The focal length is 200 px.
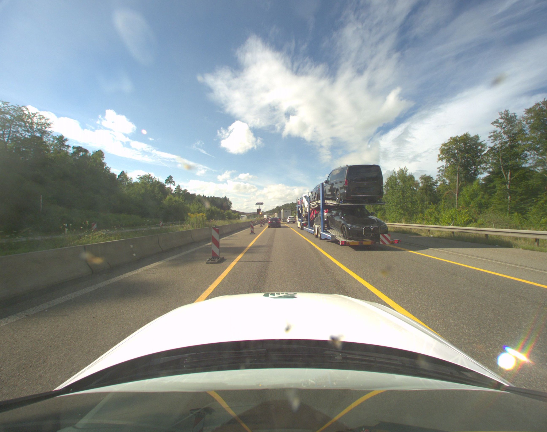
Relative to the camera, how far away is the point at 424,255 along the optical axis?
7.32 metres

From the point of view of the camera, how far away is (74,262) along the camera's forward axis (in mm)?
5513

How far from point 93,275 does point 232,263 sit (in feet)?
12.6

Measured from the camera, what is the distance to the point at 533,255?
6841 millimetres

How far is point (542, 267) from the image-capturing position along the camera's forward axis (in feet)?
17.9

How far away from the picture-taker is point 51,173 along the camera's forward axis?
43005 millimetres

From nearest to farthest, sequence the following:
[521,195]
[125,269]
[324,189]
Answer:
1. [125,269]
2. [324,189]
3. [521,195]

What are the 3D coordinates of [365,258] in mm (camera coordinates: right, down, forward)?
(3097, 1511, 7180)

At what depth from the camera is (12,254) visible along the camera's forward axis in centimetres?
450

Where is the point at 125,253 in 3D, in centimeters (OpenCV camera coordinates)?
(-542, 137, 731)

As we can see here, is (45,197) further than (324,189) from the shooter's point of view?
Yes

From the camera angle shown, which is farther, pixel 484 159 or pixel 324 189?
pixel 484 159

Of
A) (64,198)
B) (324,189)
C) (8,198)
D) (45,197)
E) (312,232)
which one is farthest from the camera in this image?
(64,198)

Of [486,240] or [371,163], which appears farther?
[486,240]

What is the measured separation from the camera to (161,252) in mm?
9261

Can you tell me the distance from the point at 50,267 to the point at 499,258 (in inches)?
499

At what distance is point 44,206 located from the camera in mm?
24157

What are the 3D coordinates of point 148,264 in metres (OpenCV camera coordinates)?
(-4.28, 1.62, 6.77)

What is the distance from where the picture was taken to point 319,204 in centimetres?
1348

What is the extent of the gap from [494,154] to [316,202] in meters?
64.6

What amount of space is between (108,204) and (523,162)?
89.5 m

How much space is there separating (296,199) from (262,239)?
14547 millimetres

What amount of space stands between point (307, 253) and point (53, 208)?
109ft
